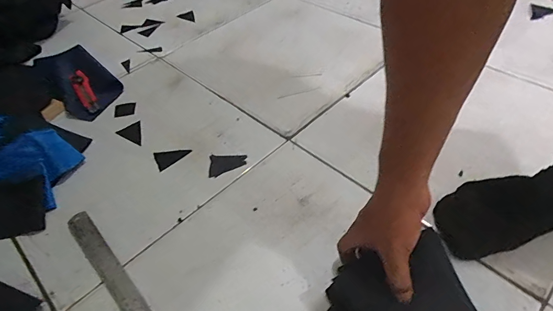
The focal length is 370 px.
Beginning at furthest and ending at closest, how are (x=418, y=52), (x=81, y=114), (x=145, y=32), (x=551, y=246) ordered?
(x=145, y=32), (x=81, y=114), (x=551, y=246), (x=418, y=52)

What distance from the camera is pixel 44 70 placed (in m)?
0.781

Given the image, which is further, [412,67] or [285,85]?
[285,85]

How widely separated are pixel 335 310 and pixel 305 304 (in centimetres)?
4.2

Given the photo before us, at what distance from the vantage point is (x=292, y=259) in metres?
0.472

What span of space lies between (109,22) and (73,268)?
67.9 cm

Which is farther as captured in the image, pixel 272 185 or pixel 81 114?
pixel 81 114

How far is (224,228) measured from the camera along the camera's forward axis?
51.2 centimetres

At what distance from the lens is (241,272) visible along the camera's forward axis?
18.32 inches

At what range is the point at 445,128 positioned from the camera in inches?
12.86

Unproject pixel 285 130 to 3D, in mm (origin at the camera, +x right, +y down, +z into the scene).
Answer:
(15, -42, 632)

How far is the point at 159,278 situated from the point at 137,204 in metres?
0.127

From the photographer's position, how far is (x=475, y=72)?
29.6 cm

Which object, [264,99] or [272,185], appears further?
[264,99]

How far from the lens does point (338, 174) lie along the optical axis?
556 millimetres

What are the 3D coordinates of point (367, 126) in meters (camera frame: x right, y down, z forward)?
(0.164, -0.052, 0.670)

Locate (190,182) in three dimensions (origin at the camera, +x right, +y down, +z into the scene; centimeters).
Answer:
(-13.1, 4.1, 56.8)

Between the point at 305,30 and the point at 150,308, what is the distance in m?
0.666

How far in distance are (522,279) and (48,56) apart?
3.195ft

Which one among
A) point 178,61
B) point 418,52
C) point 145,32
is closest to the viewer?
point 418,52

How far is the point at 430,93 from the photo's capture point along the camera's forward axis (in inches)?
11.82

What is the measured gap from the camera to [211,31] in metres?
0.868

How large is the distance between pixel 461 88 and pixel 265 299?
12.24 inches
